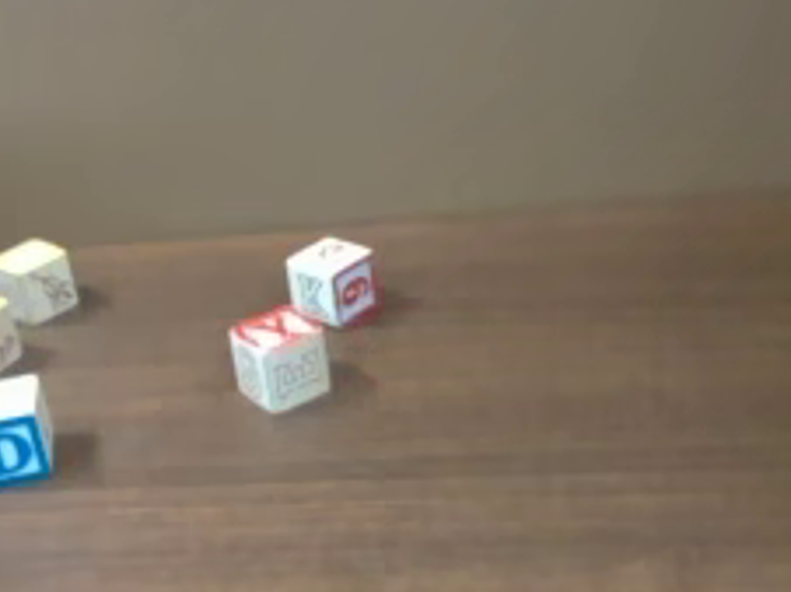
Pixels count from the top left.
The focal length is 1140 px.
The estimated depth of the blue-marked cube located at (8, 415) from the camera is four hundred thirty-seven millimetres.
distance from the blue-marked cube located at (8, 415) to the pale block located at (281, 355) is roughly one hundred nine millimetres
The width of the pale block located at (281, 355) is thirty-eight millimetres.
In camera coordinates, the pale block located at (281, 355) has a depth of four hundred sixty-five millimetres.
